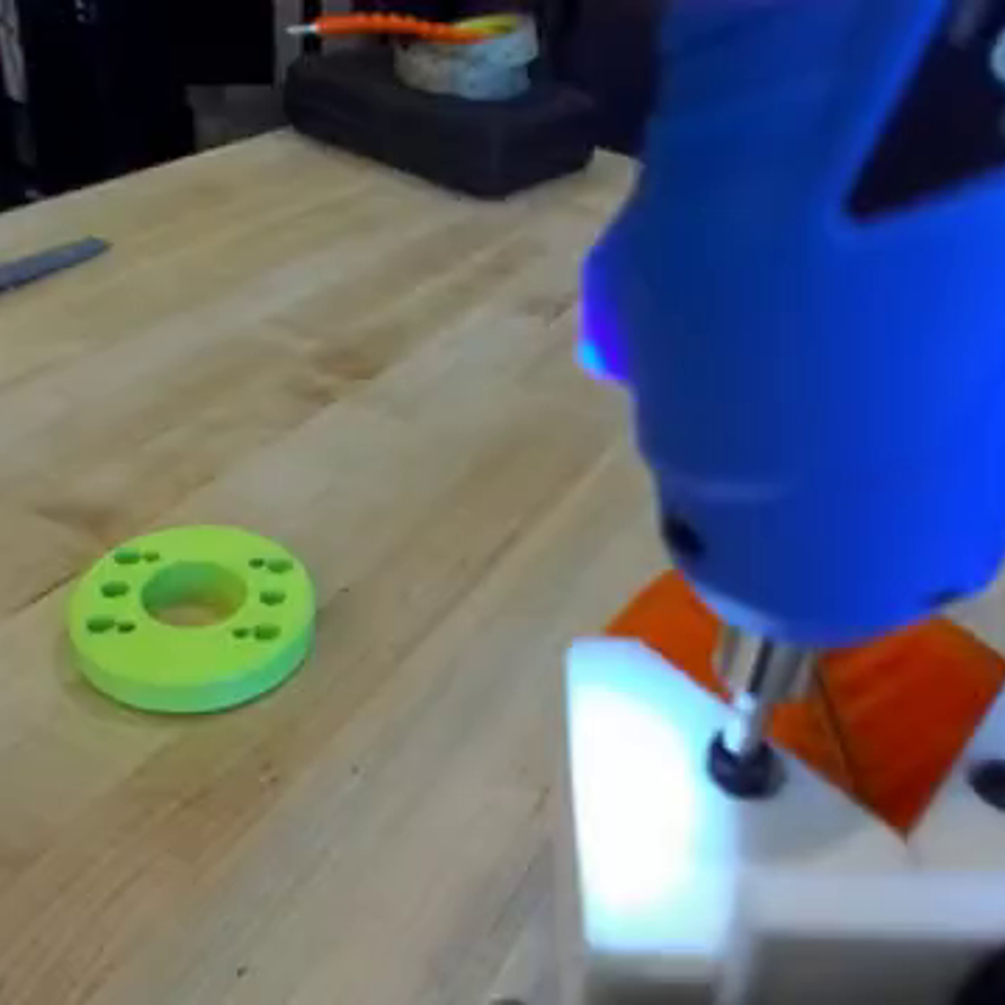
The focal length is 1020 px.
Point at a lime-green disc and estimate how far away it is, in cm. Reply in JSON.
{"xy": [196, 598], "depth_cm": 40.1}
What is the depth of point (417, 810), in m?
0.340
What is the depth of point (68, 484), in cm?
45.7
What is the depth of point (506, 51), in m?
0.828
